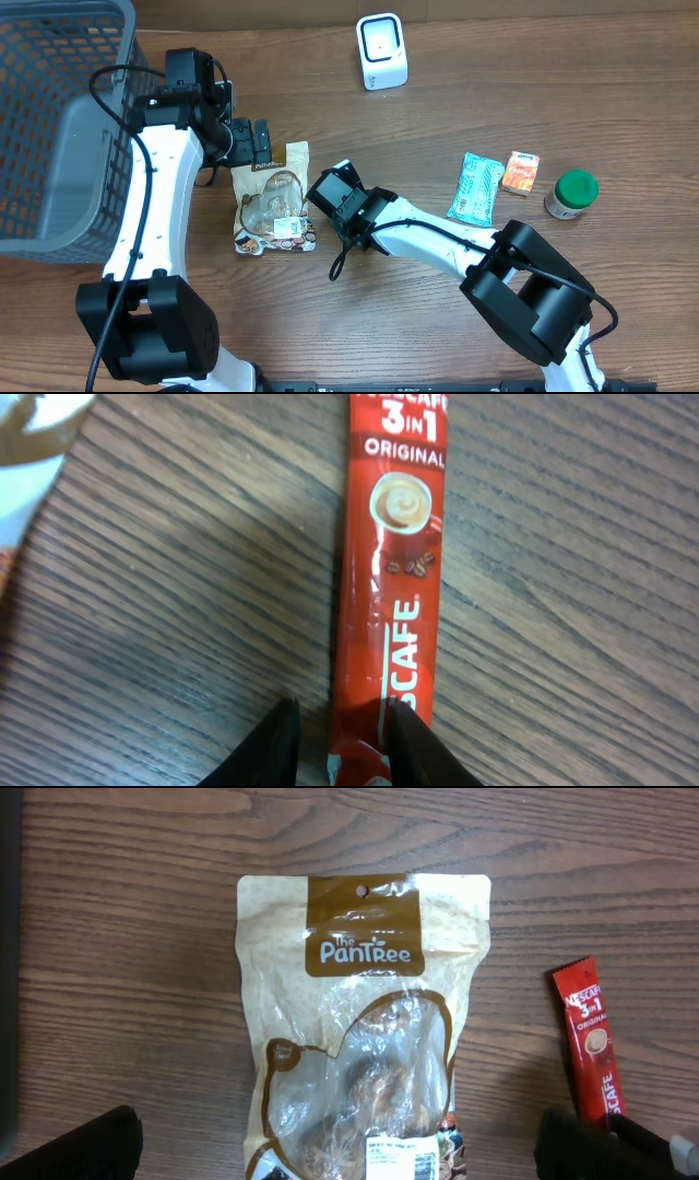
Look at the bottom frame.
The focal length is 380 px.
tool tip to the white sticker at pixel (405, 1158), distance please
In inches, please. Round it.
6

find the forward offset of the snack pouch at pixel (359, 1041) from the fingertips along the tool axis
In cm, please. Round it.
12

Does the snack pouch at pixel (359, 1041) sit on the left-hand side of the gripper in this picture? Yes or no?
No

